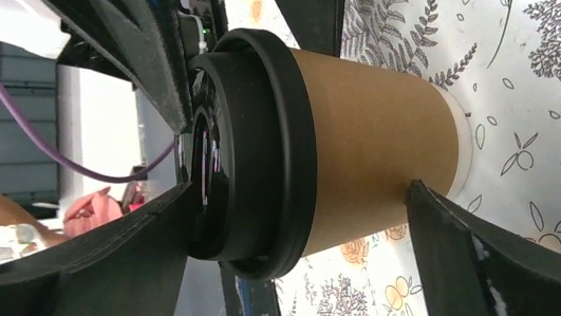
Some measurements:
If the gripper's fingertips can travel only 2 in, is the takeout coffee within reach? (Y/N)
Y
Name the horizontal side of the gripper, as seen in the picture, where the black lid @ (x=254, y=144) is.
left
